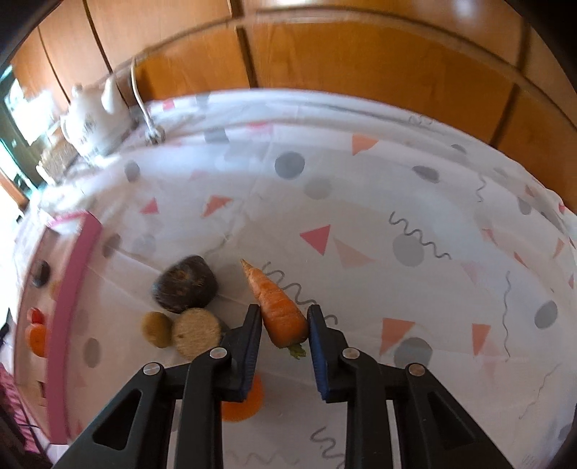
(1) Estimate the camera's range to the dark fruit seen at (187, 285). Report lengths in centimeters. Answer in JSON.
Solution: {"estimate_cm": 13.7}
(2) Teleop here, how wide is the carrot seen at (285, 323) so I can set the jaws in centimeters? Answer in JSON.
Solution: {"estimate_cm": 1.7}
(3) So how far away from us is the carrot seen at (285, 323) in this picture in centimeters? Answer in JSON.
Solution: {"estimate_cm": 10.5}
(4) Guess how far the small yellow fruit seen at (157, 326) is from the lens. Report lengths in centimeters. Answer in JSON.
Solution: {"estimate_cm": 13.0}
